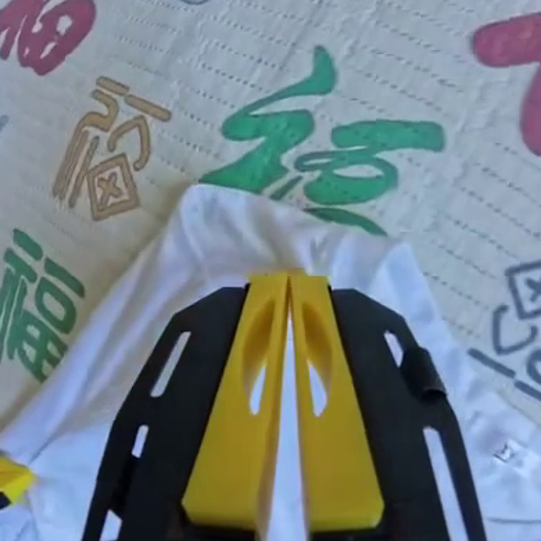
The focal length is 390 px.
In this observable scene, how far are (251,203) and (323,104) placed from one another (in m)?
0.055

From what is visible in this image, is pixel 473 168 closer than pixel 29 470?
Yes

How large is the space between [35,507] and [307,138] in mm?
334

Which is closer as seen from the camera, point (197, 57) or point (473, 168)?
point (473, 168)

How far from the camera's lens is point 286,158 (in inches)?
6.78

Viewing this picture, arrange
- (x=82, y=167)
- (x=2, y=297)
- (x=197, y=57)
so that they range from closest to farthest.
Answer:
(x=197, y=57) → (x=82, y=167) → (x=2, y=297)

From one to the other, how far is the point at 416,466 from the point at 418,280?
0.104 m

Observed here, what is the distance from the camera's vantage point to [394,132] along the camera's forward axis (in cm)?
15.7

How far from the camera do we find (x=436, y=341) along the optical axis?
15.9 cm

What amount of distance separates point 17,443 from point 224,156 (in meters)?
0.252

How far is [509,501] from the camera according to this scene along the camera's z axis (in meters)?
0.156

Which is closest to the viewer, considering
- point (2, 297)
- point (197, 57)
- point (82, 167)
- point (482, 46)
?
point (482, 46)

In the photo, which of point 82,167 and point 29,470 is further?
point 29,470

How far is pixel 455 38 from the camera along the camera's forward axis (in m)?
0.145

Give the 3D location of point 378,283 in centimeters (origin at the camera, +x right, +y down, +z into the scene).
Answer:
(4.4, 0.5, 15.6)

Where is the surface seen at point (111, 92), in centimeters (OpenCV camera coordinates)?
(-9.0, -10.0, 19.7)

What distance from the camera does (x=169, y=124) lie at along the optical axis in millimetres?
187

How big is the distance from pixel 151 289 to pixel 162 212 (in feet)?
0.128

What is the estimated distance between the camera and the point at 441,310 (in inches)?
6.24

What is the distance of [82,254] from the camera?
0.209 m

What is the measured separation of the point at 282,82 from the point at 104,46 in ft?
0.379

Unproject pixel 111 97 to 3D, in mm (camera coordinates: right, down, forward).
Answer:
(-89, -96, 197)

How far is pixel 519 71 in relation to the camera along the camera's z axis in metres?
0.139
